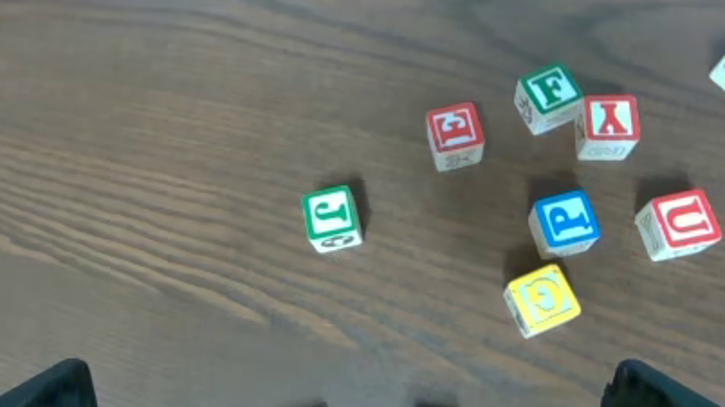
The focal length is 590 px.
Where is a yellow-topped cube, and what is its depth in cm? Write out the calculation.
Location: (540, 294)
Endpoints: (512, 314), (569, 286)
Span in the image = √((569 − 512)² + (314 − 286)²) = 64 px
Real span ≈ 3.5 cm
Distance = focal length × real span ÷ span in the image = 590 × 3.5 ÷ 64 = 32.3 cm
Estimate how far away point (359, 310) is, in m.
0.365
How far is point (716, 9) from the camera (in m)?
0.398
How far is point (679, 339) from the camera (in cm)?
33.2
